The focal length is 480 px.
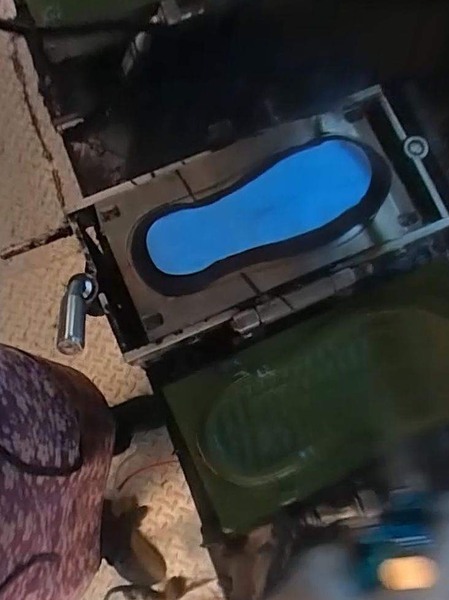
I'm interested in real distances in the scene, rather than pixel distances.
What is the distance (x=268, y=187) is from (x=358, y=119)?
161 millimetres

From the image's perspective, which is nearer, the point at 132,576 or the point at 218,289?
the point at 218,289

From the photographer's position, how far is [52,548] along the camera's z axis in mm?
481

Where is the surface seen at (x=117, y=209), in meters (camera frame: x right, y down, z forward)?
(-0.117, -0.099, 0.533)

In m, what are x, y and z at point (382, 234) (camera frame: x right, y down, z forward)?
(0.174, -0.072, 0.526)

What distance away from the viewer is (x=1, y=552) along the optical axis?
1.099ft

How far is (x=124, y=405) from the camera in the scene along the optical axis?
4.178 ft

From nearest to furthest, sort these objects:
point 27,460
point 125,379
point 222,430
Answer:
point 27,460 → point 222,430 → point 125,379

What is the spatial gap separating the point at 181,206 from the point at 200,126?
0.924 feet

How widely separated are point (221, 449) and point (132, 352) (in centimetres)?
13.9

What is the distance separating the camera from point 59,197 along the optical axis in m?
1.423

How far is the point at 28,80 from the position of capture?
1467 millimetres

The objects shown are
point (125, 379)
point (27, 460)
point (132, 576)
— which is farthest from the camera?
point (125, 379)

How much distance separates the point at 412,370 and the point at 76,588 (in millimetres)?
551

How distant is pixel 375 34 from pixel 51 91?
0.470 m

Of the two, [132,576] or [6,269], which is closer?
[132,576]

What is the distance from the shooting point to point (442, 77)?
0.635m

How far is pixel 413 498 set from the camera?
0.264 meters

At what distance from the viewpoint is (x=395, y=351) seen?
51.9cm

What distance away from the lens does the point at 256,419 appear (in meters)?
0.502

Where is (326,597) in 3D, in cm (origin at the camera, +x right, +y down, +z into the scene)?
(4.8, 14.1, 21.5)

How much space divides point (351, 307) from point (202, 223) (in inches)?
7.47

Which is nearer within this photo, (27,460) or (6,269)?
(27,460)
